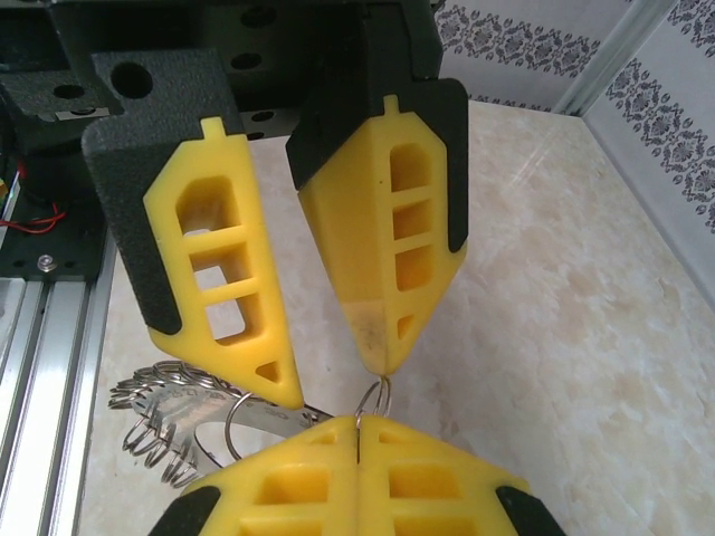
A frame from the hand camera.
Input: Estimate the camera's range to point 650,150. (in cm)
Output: 69.9 cm
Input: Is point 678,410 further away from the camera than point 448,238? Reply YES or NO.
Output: YES
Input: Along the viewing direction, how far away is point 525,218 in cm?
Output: 57.0 cm
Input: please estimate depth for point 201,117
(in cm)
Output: 7.8 cm
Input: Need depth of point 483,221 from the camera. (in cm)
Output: 54.2 cm
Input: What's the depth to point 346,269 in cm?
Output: 12.0 cm
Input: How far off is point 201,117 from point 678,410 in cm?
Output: 55.6 cm
